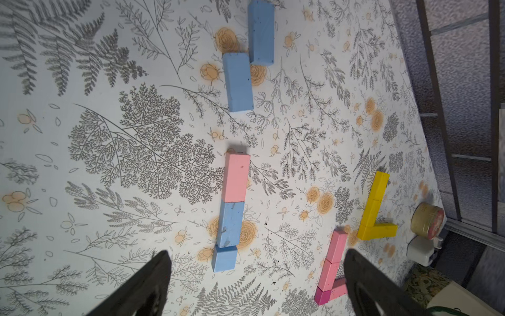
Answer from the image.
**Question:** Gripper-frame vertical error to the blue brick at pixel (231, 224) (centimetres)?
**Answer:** Down 9.4 cm.

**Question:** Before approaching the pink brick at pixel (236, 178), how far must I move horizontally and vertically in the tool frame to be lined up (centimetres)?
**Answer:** Left 2.4 cm and down 3.8 cm.

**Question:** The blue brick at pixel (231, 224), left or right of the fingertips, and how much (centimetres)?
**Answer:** Left 3.2 cm.

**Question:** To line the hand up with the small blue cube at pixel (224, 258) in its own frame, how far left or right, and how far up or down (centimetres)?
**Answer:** Left 4.2 cm and down 13.6 cm.

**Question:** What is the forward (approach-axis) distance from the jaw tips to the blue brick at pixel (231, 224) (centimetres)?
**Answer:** 11.1 cm.

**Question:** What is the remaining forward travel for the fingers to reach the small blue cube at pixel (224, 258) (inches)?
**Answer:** 3.7 in.

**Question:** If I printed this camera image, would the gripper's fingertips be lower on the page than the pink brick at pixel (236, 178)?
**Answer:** Yes.

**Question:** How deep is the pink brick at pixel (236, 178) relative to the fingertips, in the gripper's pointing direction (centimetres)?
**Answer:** 13.0 cm.

